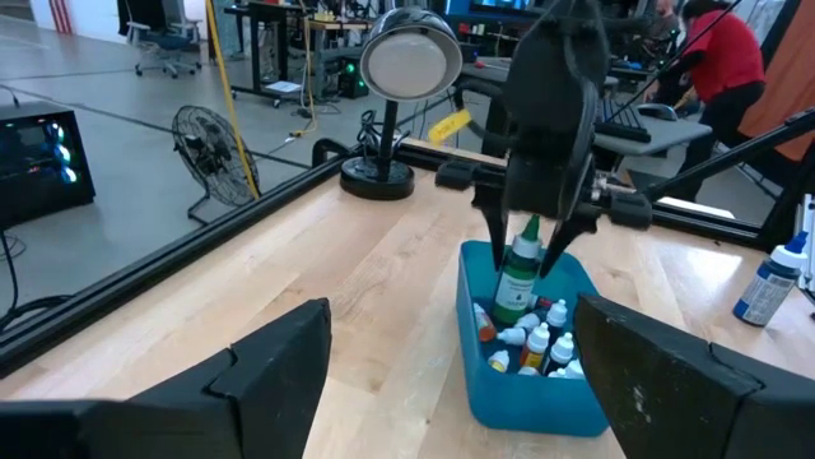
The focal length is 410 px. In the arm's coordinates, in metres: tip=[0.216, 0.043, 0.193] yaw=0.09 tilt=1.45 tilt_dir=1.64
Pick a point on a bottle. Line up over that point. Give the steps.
Bottle: pixel (518, 273)
Going straight down, the gripper lands: below the picture
Gap right in the picture ≈ 0.112 m
Gap up in the picture ≈ 0.240 m
Picture right, in the arm's axes = (cos(yaw), sin(yaw)) = (cos(0.09), sin(0.09)) = (0.996, 0.090)
Picture up, in the arm's axes = (-sin(yaw), cos(yaw)) = (-0.090, 0.996)
Move = gap right * picture right + gap up * picture up = 0.112 * (0.996, 0.090) + 0.240 * (-0.090, 0.996) = (0.090, 0.249) m
Target = tip + move = (0.216, 0.043) + (0.090, 0.249) = (0.306, 0.292) m
Length of the move = sqrt(0.090^2 + 0.249^2) = 0.265 m
Lined up before the move (within 0.02 m)? 0.265 >= 0.02, so no
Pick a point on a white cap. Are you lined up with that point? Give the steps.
White cap: pixel (562, 351)
Going straight down, the gripper lands: below the picture
Gap right in the picture ≈ 0.141 m
Gap up in the picture ≈ 0.172 m
Picture right, in the arm's axes = (cos(yaw), sin(yaw)) = (cos(0.09), sin(0.09)) = (0.996, 0.090)
Picture up, in the arm's axes = (-sin(yaw), cos(yaw)) = (-0.090, 0.996)
Move = gap right * picture right + gap up * picture up = 0.141 * (0.996, 0.090) + 0.172 * (-0.090, 0.996) = (0.125, 0.184) m
Target = tip + move = (0.216, 0.043) + (0.125, 0.184) = (0.341, 0.227) m
Length of the move = sqrt(0.125^2 + 0.184^2) = 0.222 m
Lined up (within 0.02 m)? 0.222 >= 0.02, so no
